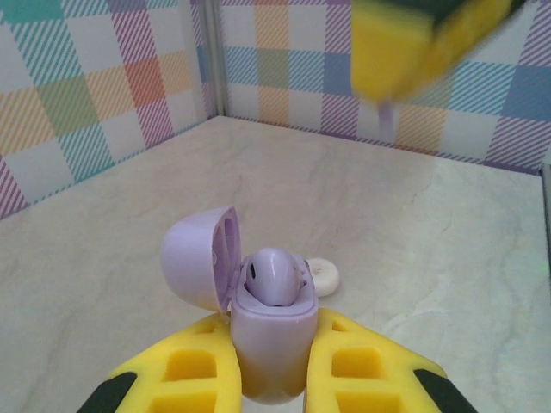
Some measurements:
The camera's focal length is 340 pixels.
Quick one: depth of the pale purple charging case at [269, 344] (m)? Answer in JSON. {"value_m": 0.069}
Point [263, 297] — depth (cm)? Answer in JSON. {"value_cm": 7.2}
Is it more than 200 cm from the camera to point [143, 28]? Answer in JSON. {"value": false}
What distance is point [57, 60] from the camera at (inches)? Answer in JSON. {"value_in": 22.0}
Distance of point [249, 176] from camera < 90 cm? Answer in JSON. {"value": true}
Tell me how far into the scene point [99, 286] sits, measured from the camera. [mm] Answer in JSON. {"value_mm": 394}
